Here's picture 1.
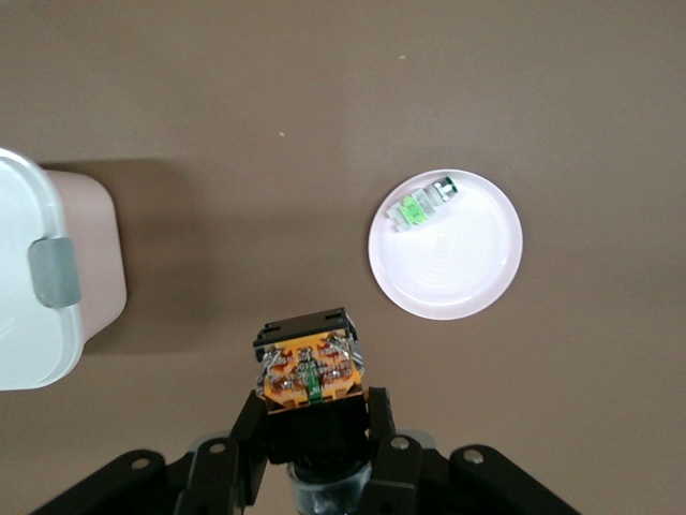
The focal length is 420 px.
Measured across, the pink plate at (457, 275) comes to 7.4 in.
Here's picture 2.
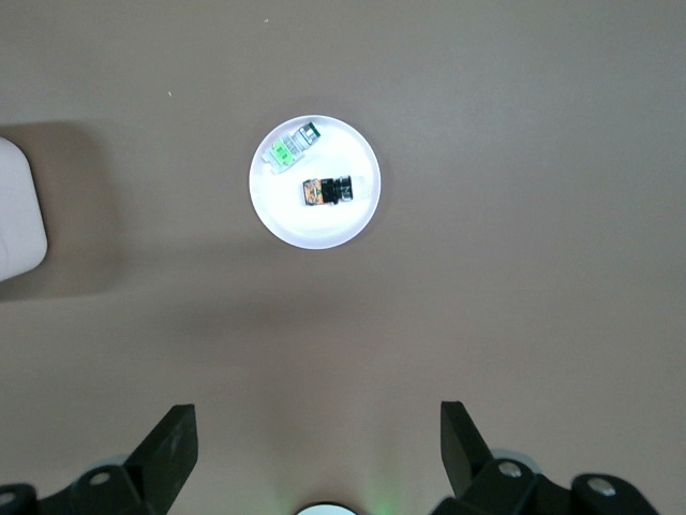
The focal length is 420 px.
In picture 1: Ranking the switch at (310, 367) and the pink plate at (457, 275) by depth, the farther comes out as the pink plate.
